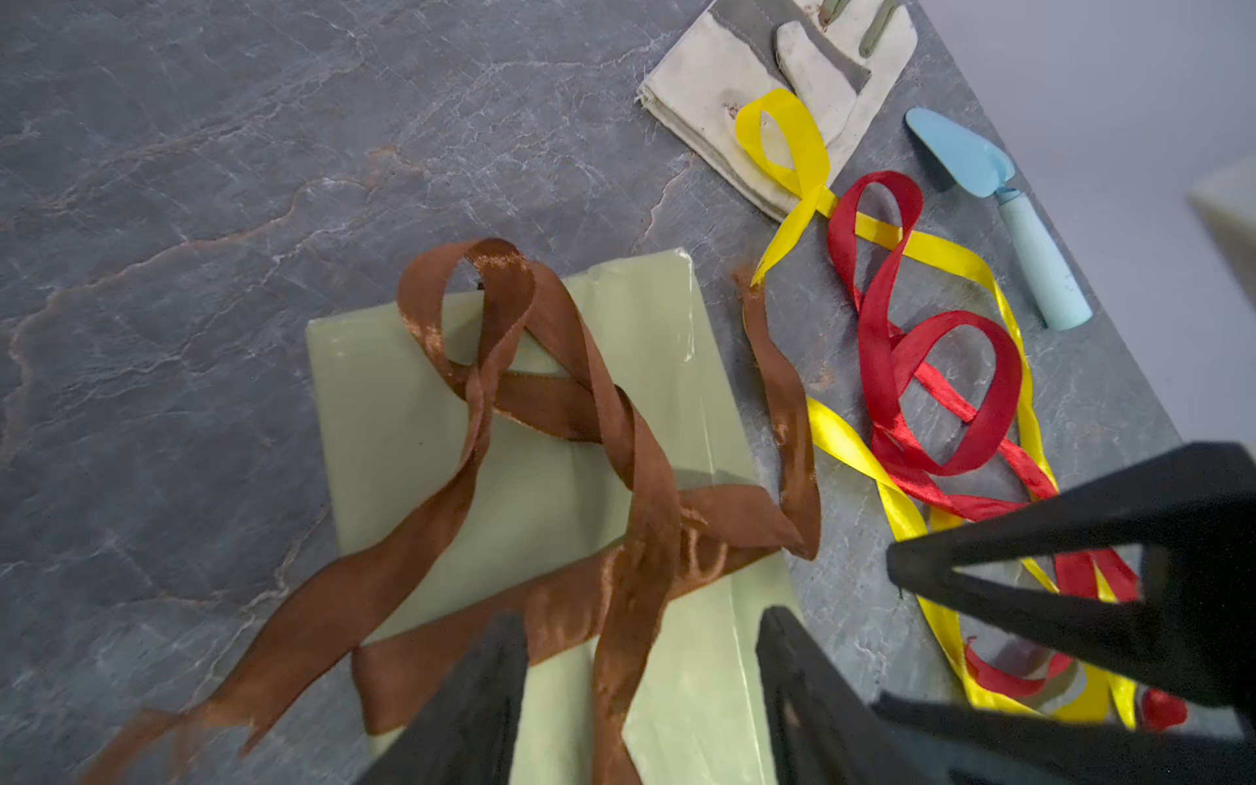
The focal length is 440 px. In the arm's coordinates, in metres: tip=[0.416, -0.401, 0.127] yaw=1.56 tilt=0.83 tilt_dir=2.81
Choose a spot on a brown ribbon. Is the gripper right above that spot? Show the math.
Brown ribbon: pixel (558, 407)
Spot straight below the gripper: (591, 610)
Error right in the image ≈ -0.014 m
Error up in the image ≈ 0.055 m
Image right, in the arm's axes = (cos(yaw), sin(yaw)) = (cos(1.56), sin(1.56)) = (0.011, 1.000)
Image up, in the arm's axes = (-sin(yaw), cos(yaw)) = (-1.000, 0.011)
Move = error right * image right + error up * image up = -0.014 * (0.011, 1.000) + 0.055 * (-1.000, 0.011) = (-0.055, -0.013) m
New position = tip + move = (0.416, -0.401) + (-0.055, -0.013) = (0.361, -0.414) m
Length of the move = sqrt((-0.055)^2 + (-0.013)^2) = 0.057 m
Lined up (within 0.02 m)? 0.057 >= 0.02, so no
